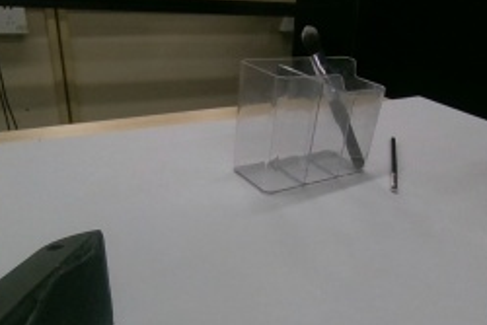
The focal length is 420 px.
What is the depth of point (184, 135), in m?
0.464
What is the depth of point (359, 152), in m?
0.409
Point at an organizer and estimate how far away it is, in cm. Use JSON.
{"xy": [308, 111], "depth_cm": 34.5}
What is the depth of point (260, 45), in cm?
176.7
